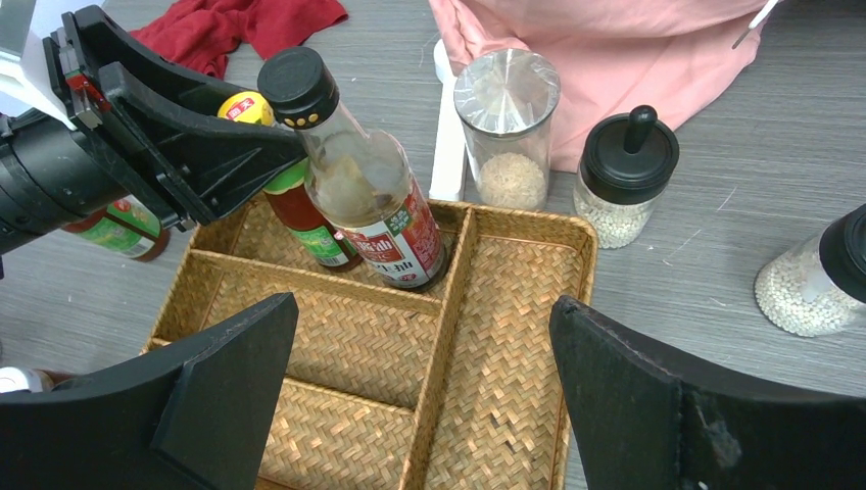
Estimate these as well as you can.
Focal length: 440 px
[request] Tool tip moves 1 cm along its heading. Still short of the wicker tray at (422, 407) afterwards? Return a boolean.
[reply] True
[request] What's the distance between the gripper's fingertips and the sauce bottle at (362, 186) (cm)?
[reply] 11.5 cm
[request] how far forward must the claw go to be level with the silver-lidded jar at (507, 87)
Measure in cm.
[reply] 18.0 cm
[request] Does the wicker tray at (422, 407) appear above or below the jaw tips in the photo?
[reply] Below
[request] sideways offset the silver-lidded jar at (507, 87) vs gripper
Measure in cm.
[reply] Right 5.5 cm
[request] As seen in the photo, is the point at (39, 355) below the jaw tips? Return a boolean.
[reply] True
